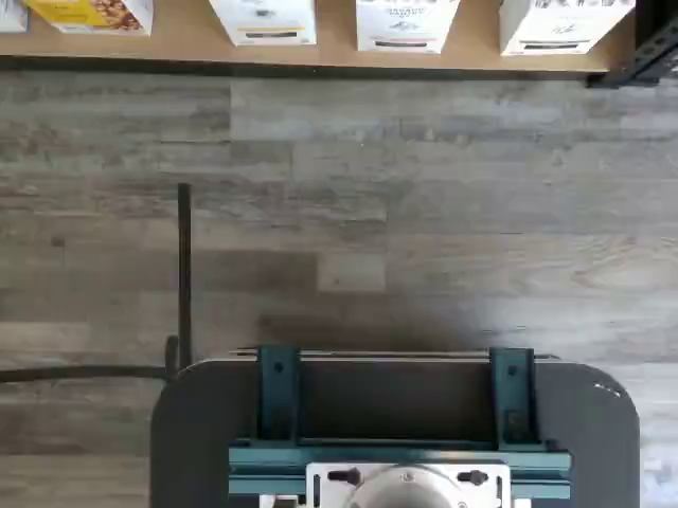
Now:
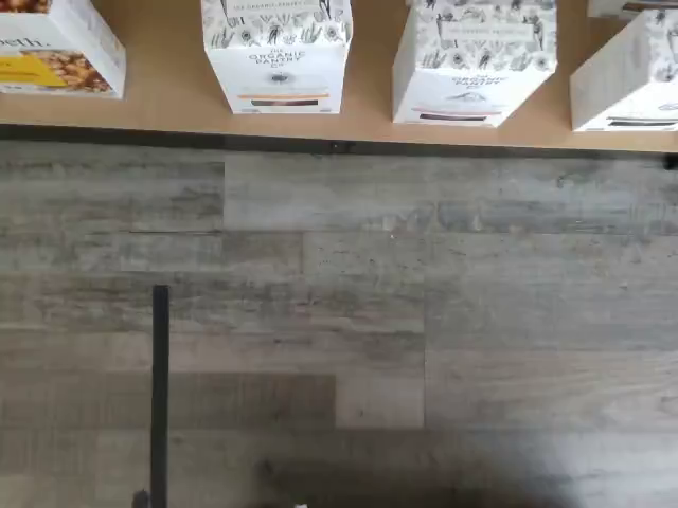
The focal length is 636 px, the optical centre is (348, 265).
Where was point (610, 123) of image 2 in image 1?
[525, 46]
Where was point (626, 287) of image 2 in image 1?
[550, 184]
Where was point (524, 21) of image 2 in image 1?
out of view
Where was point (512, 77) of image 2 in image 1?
[430, 8]
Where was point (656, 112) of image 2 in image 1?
[553, 35]
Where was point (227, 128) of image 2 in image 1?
[228, 57]
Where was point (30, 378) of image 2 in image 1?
[88, 252]
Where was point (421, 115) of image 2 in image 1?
[376, 43]
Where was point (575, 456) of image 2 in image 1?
[504, 316]
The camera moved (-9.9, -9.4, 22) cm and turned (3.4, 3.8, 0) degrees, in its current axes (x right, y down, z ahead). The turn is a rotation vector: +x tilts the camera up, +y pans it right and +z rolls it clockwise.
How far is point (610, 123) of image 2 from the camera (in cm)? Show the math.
Same point in image 1: (525, 46)
Lens distortion: small
Without the rotation = (525, 46) rotated by (-3.4, -3.8, 0) degrees = (478, 91)
Parallax in x = 478 - 610 = -132 px
Pixels from centre = 478 - 348 = 130 px
Depth = (focal length * move right - pixels from centre * move ahead) / parallax = (636 * (-9.9) - 130 * 22) / (-132) = (-6296.4 - 2860) / (-132) = -9156.4 / (-132) = 69.4 cm
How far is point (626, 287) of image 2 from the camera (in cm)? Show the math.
Same point in image 1: (550, 184)
Lens distortion: small
Without the rotation = (550, 184) rotated by (-3.4, -3.8, 0) degrees = (503, 223)
Parallax in x = 503 - 626 = -123 px
Pixels from centre = 503 - 348 = 155 px
Depth = (focal length * move right - pixels from centre * move ahead) / parallax = (636 * (-9.9) - 155 * 22) / (-123) = (-6296.4 - 3410) / (-123) = -9706.4 / (-123) = 78.9 cm
